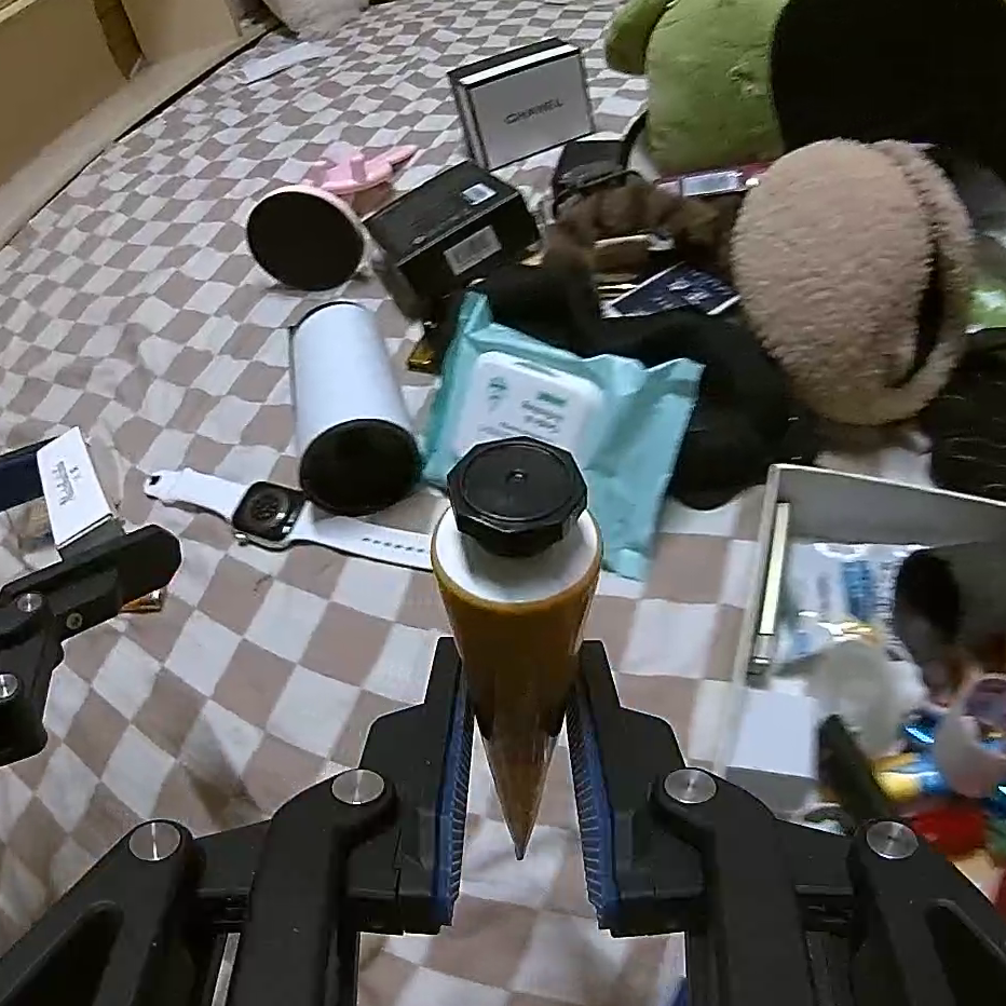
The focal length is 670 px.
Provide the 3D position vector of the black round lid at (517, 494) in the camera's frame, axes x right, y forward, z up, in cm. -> 0.0, 7.0, -0.1
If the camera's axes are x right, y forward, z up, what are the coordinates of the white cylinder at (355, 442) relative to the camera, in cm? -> -9.0, 35.3, 2.6
